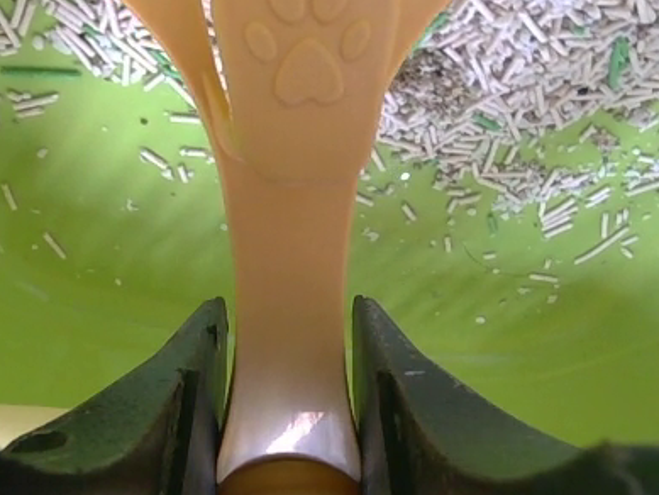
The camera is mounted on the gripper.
- Could you estimate how far the surface at (573, 309) is from the camera?
- 261 mm.
- Could you check if the surface at (346, 175) is closer to the camera than 200 mm?
- Yes.
- How far away does the orange scoop near (299, 163) sit from the point where this was shot?
- 97 mm.
- Estimate the camera's range to the surface at (371, 144).
- 98 mm.
- How far is the surface at (390, 328) from where the picture was taken?
- 132 mm.
- how far away is the surface at (271, 170) from the camera in this shot
- 98 mm.
